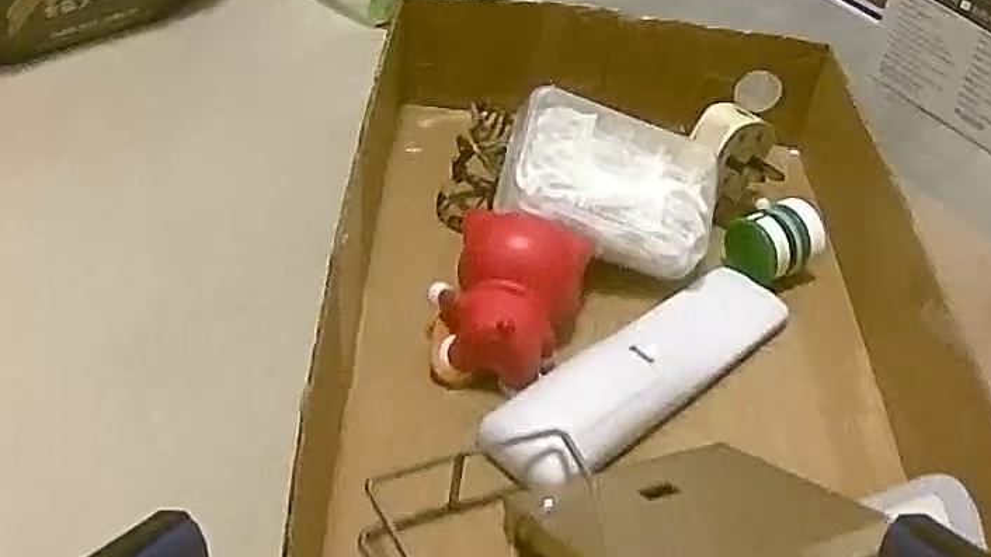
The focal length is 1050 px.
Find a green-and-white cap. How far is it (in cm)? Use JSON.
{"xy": [774, 239], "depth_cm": 42.4}
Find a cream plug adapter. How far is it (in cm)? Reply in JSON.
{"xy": [736, 136], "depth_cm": 44.1}
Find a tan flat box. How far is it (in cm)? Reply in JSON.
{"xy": [698, 531], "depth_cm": 29.3}
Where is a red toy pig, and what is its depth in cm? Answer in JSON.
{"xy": [504, 292], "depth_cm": 36.9}
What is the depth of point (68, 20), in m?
0.52
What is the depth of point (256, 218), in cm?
44.0
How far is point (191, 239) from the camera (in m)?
0.42
